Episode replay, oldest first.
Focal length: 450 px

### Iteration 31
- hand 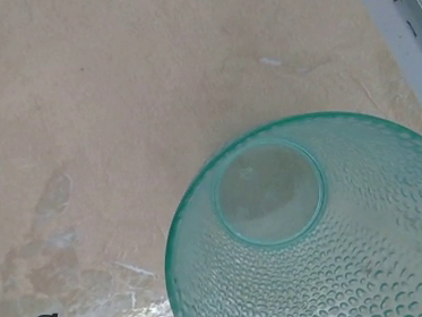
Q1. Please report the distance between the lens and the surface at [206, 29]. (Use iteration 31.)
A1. About 200 mm from the camera.


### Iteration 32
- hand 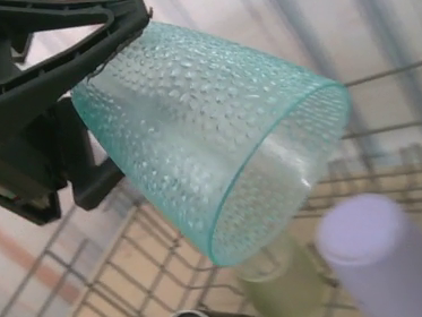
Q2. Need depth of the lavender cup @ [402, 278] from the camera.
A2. It's about 315 mm away.

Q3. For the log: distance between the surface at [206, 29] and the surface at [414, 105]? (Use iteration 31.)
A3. Estimated: 96 mm.


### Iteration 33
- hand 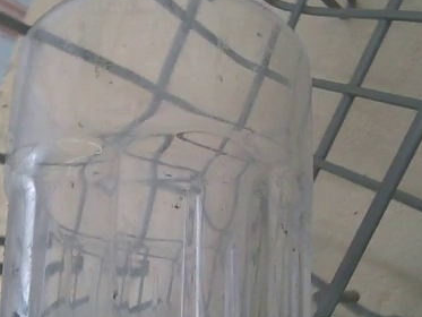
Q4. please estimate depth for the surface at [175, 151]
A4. 86 mm or so.


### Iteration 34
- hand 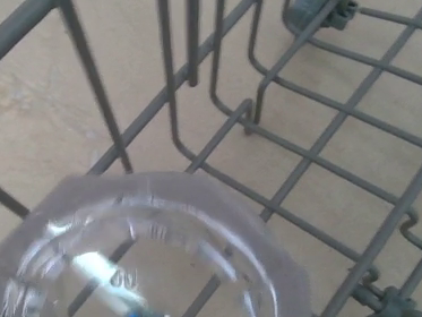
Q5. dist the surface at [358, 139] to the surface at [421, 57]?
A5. Somewhere around 68 mm.

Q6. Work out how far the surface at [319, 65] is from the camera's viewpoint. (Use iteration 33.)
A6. Somewhere near 236 mm.

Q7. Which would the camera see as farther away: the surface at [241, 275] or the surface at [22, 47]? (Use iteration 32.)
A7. The surface at [241, 275] is the more distant one.

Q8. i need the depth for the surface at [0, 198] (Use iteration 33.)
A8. 363 mm.

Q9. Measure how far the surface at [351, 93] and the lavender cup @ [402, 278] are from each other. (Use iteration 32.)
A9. That's roughly 336 mm.

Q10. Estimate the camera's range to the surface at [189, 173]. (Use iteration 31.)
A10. I'd say 207 mm.

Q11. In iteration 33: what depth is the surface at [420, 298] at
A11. About 189 mm from the camera.

